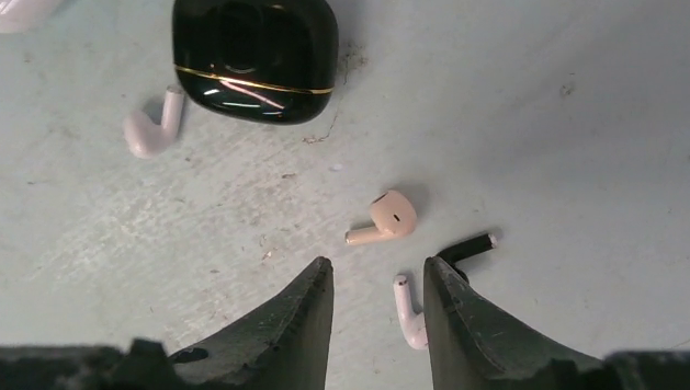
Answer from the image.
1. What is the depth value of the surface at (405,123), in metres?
0.165
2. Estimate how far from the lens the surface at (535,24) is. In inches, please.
5.6
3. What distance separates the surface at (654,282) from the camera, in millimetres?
165
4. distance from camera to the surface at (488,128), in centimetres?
15.8
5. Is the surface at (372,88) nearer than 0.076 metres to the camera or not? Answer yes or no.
No.
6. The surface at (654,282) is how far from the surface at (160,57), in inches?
7.9
